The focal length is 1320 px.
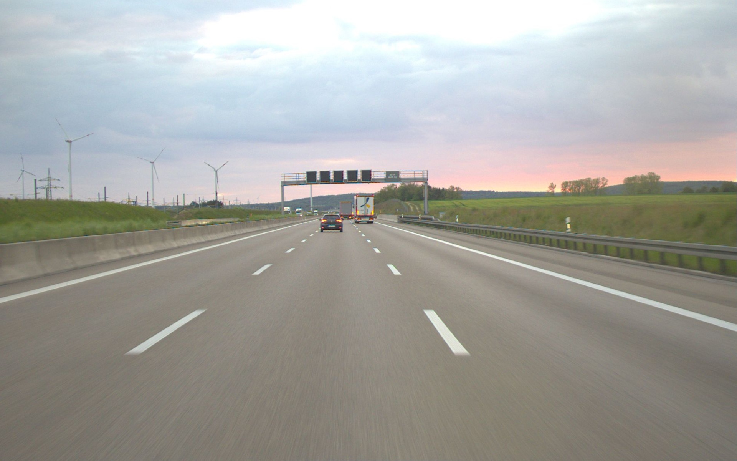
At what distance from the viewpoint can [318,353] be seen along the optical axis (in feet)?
45.8

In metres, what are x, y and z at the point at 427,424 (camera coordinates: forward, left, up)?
(9.33, -0.44, -1.40)

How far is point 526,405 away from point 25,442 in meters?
3.86

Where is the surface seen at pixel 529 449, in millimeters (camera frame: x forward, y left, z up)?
(8359, -1037, -1409)

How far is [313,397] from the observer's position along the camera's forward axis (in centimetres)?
1071

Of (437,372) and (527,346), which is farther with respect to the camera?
(527,346)

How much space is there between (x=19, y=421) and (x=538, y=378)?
15.5 feet

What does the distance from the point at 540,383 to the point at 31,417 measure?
440 cm

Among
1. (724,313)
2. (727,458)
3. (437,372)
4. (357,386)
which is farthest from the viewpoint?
(724,313)

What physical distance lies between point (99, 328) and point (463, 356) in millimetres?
5421

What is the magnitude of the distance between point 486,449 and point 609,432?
1.13 meters

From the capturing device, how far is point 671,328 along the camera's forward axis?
1702cm

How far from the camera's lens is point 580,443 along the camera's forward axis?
8.64m

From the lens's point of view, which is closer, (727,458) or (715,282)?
(727,458)

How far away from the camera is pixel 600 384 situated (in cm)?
1160

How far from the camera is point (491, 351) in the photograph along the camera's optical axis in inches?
556

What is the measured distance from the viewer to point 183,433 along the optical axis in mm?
8922

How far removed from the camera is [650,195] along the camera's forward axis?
55.4 metres

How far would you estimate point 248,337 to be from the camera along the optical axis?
1564cm

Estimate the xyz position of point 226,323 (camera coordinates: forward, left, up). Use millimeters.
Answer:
(17547, 1862, -1292)

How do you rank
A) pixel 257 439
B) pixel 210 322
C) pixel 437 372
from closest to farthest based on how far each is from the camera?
pixel 257 439
pixel 437 372
pixel 210 322

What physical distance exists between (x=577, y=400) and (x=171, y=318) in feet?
29.7
